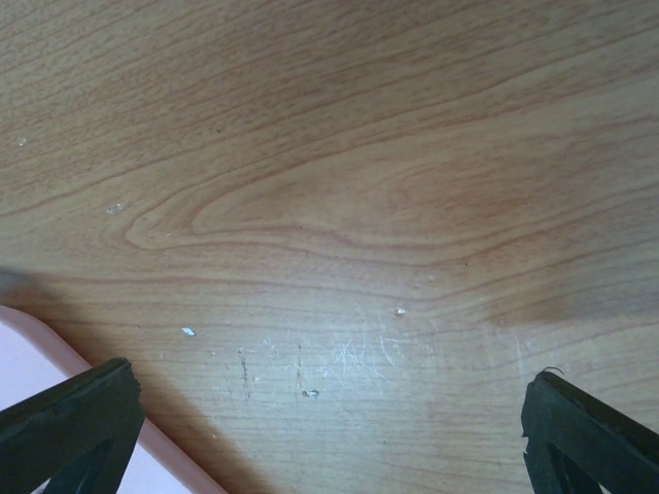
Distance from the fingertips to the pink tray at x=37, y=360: 115 millimeters.
